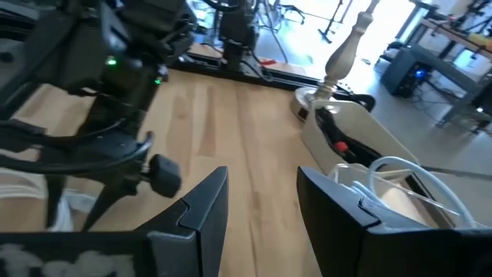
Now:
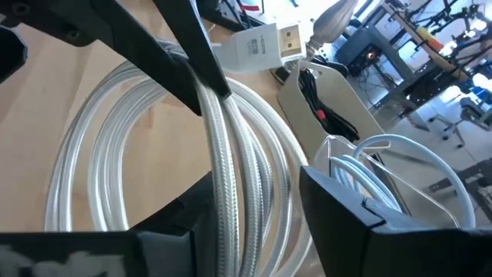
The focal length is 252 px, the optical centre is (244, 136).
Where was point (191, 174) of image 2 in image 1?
hidden
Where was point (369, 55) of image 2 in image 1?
[418, 73]
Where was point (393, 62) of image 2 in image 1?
[448, 76]
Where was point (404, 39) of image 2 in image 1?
[457, 49]
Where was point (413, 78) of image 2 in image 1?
[478, 88]
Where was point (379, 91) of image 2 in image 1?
[440, 108]
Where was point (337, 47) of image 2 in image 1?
[380, 72]
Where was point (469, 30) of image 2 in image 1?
out of view
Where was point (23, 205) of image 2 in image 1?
hidden
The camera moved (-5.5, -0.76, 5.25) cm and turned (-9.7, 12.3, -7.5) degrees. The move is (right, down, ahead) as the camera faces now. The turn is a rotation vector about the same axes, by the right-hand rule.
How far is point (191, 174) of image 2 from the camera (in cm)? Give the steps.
In image 1: hidden, so can't triangulate
Depth: about 29.9 cm
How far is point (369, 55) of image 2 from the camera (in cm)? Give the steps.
In image 1: (418, 73)
Lens distortion: small
Without the rotation = (418, 73) rotated by (9.7, -12.3, 7.5) degrees = (362, 55)
Shift in x = 362 - 369 = -7 px, too small to triangulate
Depth: about 334.9 cm
